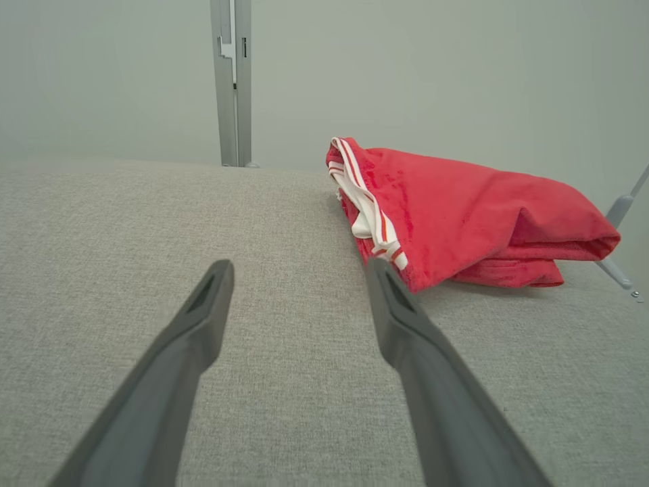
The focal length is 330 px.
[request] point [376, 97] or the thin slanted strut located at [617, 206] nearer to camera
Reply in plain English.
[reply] Point [376, 97] sits closer.
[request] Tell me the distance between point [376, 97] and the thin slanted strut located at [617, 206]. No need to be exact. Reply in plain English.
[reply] Looks like 0.64 m.
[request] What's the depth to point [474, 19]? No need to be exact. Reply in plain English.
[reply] Roughly 0.58 m.
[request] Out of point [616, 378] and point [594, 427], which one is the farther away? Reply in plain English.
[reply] Point [616, 378], I'd say.
